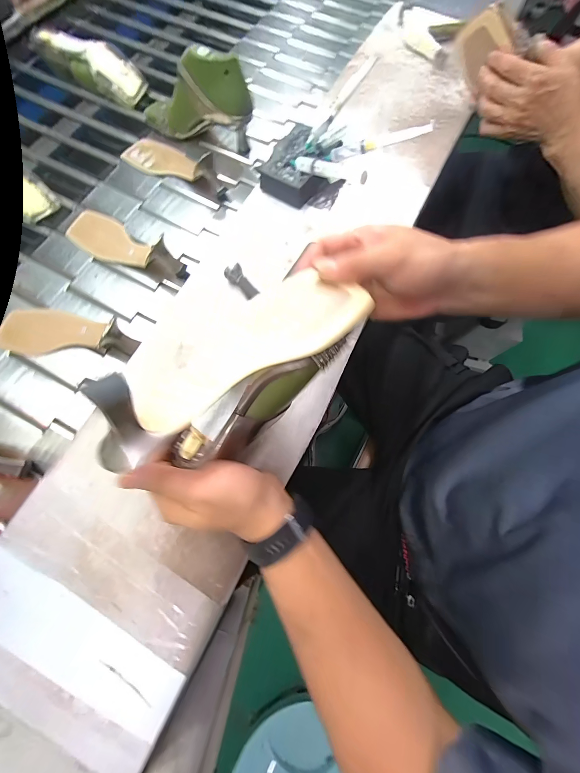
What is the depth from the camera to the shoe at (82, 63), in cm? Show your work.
Edges: (31, 33), (147, 91)
True size across the line of sight ≈ 26.5 cm
Apparent size = sqrt((147 - 31)^2 + (91 - 33)^2) = 130 px
Focal length ≈ 280 px
Depth = focal length * true size / apparent size = 280 * 26.5 / 130 = 57.1 cm
